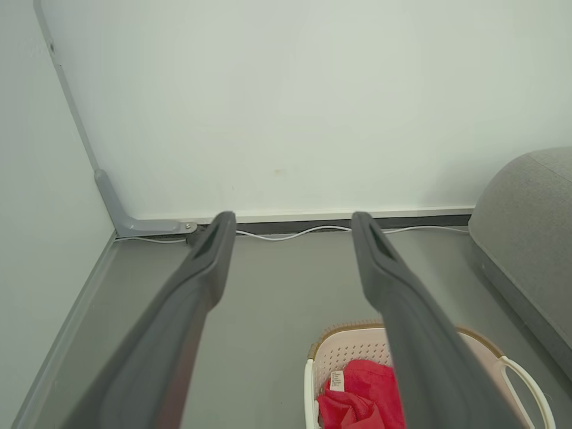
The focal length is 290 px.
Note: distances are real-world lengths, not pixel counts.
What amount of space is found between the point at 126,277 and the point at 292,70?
570 millimetres

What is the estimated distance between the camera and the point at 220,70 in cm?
53.4

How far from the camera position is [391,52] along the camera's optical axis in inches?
21.31

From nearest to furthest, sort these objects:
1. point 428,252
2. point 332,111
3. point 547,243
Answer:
1. point 547,243
2. point 332,111
3. point 428,252

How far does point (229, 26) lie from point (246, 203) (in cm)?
38.1

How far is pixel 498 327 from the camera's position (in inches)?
22.38

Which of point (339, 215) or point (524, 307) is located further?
point (339, 215)

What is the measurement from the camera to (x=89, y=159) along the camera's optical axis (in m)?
0.576

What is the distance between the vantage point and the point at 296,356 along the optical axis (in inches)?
20.62

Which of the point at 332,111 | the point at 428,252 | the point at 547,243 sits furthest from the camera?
the point at 428,252

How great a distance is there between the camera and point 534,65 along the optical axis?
57.2 centimetres

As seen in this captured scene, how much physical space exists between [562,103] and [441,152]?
285 millimetres

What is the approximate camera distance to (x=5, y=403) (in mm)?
356

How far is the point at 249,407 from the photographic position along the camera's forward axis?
0.460 m

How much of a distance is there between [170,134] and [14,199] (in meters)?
0.291

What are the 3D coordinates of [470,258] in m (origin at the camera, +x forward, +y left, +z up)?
(0.717, -0.455, -0.110)

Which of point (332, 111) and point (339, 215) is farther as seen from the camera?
point (339, 215)

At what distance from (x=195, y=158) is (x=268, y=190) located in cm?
18.6

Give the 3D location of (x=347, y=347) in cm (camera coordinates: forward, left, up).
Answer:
(44.5, -9.2, -20.2)

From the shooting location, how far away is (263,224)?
75.6cm

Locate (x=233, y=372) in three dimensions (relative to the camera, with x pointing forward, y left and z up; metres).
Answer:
(0.500, 0.089, -0.270)

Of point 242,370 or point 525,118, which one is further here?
point 525,118

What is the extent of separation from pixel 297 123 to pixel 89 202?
0.456 metres
